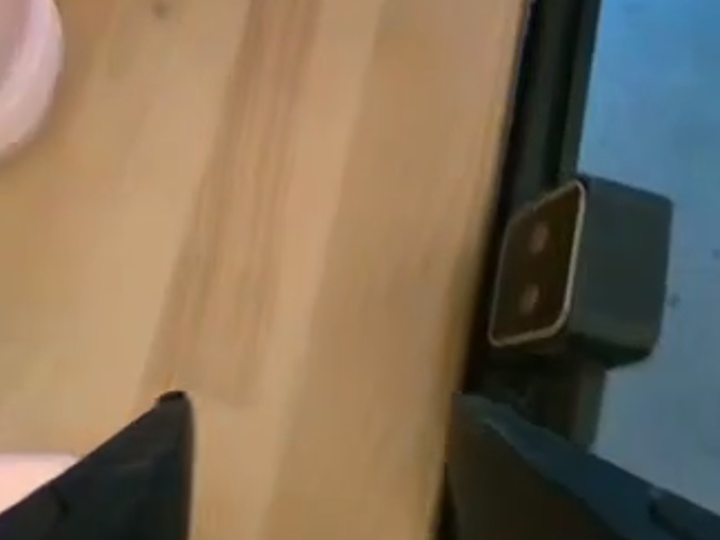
The surface at column 678, row 150 sits 49.2 inches from the camera.
From where the picture was taken, the surface at column 590, row 352 is about 7.8 inches away.
By my estimate, the surface at column 94, row 30 is 9.7 inches from the camera.
As for the surface at column 327, row 94 and the surface at column 710, row 181, the farther away is the surface at column 710, row 181.
